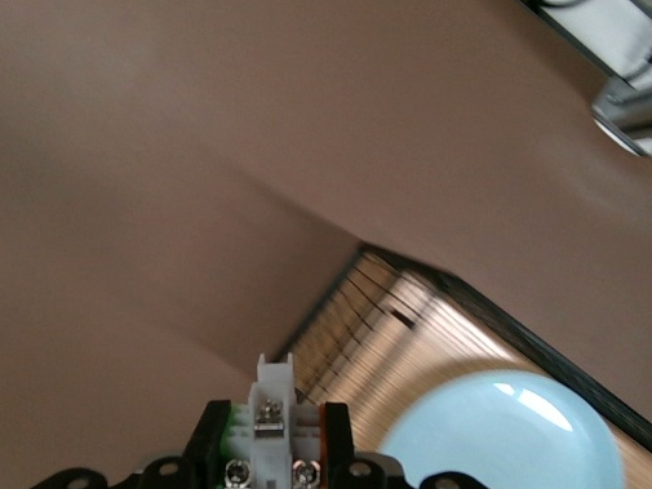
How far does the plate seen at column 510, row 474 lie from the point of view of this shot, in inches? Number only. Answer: 14
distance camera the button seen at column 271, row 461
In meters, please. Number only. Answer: 0.14
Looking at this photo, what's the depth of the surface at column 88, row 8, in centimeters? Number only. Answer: 47
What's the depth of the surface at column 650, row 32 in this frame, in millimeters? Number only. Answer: 523
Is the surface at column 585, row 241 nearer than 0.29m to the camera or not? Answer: No.
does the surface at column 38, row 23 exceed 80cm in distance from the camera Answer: No.
